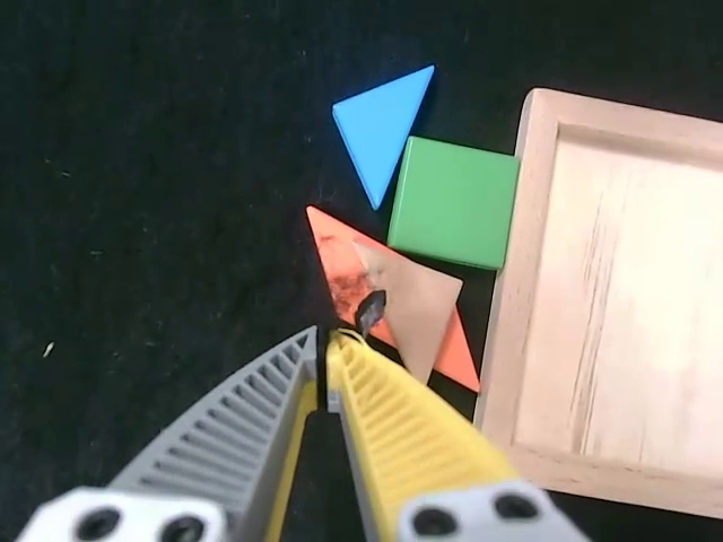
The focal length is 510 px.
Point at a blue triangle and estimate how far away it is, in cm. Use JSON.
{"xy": [375, 119], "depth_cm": 15.7}
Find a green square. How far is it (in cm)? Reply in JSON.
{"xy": [455, 191], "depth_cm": 15.3}
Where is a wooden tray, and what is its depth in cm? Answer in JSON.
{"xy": [601, 400], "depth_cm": 15.5}
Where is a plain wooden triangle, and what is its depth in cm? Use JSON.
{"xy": [423, 294], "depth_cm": 14.4}
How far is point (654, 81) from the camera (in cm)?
16.4
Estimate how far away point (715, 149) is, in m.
0.16
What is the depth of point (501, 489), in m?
0.08
